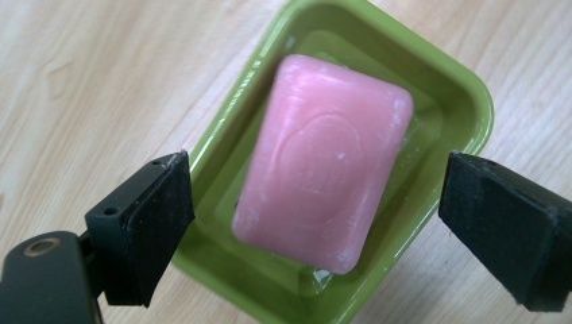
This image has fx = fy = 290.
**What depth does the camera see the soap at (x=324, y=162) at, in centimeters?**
10.6 cm from the camera.

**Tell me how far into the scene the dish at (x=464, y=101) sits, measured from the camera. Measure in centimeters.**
It's 11.1 cm away.

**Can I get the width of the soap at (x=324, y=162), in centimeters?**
Looks like 5.0 cm.

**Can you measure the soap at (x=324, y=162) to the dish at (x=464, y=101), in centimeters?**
About 5.9 cm apart.

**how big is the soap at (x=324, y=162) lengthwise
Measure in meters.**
It's about 0.074 m long.

